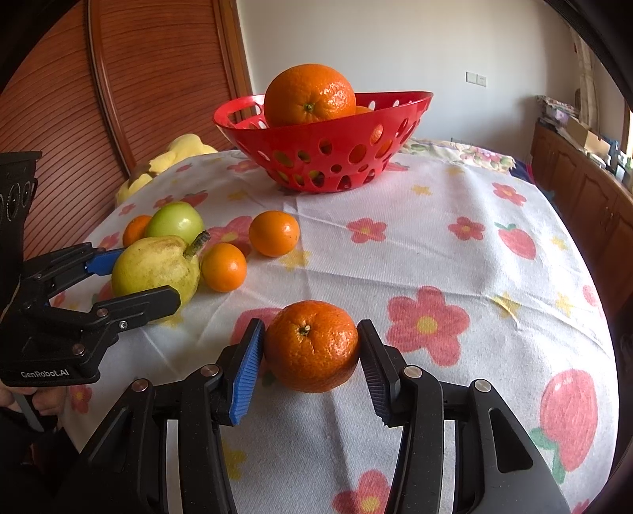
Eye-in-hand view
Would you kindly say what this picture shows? It shows black grippers reaching toward fruit on a table covered with a patterned cloth, with a basket of fruit further back.
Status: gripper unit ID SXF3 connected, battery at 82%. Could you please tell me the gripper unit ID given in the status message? It is SXF3.
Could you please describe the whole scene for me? A table covered with a white cloth patterned with flowers and strawberries holds several orange and green fruits, along with a basket with holes in its sides. Black gripper jaws reach in from the bottom around an orange fruit, and another black gripper is visible on the left. Behind the table are a pale wall, curved wooden panelling and a wooden cabinet with items on top.
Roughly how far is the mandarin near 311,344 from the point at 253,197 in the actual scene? Roughly 21.0 centimeters
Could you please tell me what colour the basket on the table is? The basket is red.
